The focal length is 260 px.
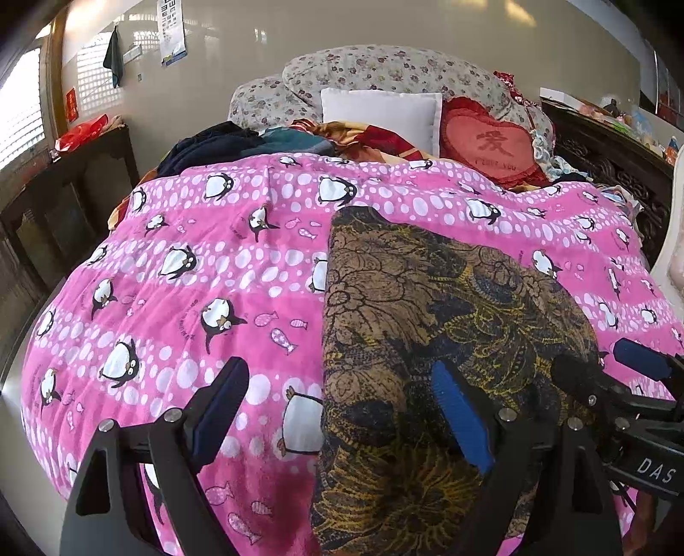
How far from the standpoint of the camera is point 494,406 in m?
0.07

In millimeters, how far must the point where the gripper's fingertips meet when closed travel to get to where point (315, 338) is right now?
61

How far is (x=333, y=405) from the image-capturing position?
0.413 ft

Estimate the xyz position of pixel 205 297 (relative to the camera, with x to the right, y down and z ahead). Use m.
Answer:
(-0.128, 0.009, 0.226)

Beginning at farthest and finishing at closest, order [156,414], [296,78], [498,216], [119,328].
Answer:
[296,78] > [498,216] > [119,328] > [156,414]

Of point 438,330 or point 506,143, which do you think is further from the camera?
point 506,143

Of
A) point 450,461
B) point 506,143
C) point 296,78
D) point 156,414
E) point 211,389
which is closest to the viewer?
point 211,389

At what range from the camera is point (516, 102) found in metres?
0.66

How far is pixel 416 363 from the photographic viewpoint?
156mm

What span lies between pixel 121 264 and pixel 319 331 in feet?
0.91

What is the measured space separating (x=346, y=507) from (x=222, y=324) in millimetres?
160

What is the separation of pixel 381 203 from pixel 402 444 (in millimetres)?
256

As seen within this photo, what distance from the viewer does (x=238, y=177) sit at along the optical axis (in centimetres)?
32.5

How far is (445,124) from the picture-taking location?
70.6cm

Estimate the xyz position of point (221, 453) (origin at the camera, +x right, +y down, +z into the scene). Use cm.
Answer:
(-7.1, 9.9, 12.3)

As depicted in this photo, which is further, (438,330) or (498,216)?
(498,216)

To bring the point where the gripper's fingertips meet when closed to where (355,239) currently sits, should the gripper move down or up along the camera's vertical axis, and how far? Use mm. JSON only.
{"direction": "up", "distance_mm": 76}

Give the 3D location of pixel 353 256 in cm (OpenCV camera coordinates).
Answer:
(1.0, -2.4, 20.2)

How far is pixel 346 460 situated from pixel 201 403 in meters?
0.07

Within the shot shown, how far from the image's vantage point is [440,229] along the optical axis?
28.3cm

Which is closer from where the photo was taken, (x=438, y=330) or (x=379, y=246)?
(x=438, y=330)

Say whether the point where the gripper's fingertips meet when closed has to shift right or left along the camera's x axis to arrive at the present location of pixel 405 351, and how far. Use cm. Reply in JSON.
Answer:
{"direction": "right", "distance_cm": 3.9}

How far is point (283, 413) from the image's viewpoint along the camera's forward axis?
147 mm

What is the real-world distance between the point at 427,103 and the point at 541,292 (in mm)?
772

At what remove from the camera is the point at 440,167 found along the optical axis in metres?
0.48

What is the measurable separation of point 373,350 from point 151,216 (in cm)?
39.2

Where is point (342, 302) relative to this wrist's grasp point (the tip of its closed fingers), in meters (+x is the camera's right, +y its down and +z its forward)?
(0.001, -0.025, 0.039)
